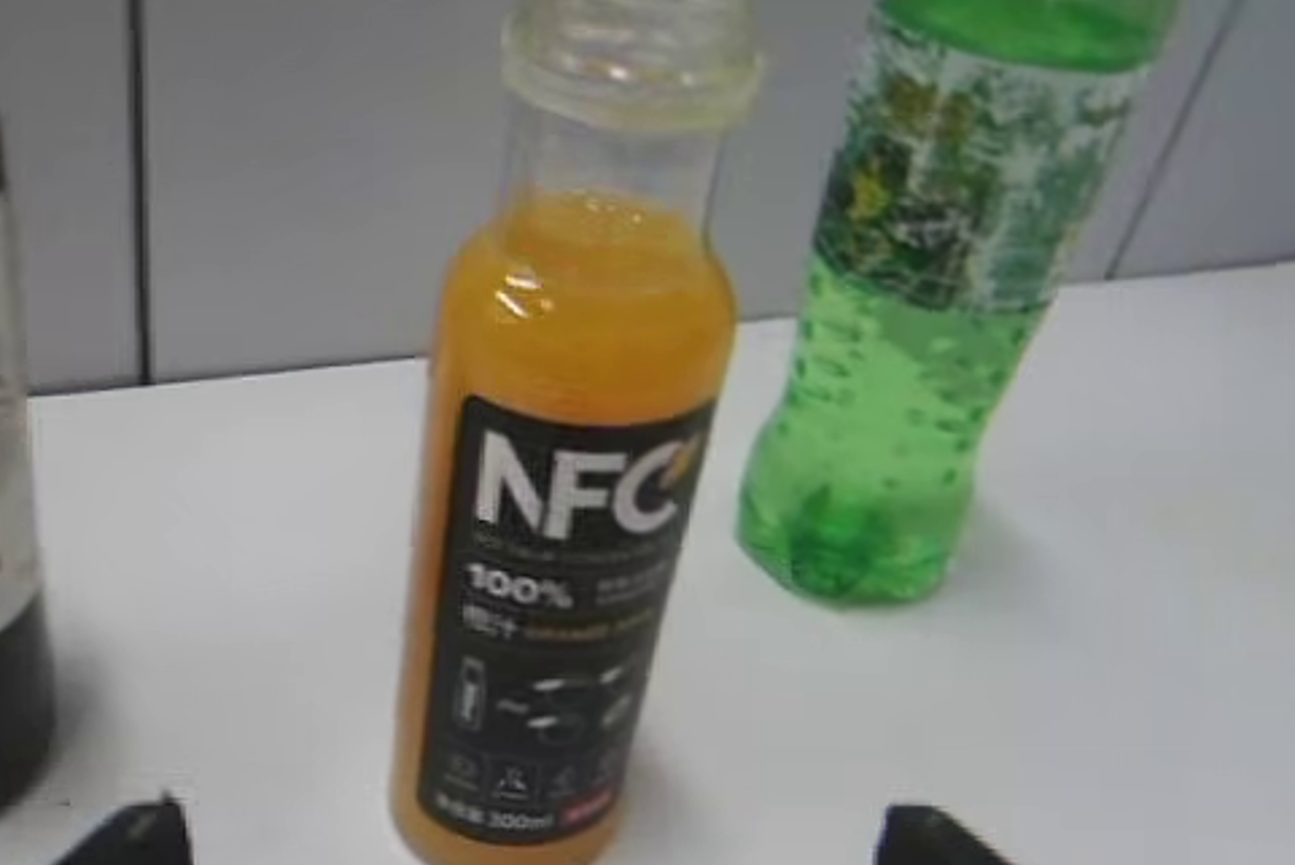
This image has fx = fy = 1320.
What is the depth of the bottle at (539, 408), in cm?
22.9
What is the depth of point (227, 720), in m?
0.317
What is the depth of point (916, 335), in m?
0.319
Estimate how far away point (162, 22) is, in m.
0.384
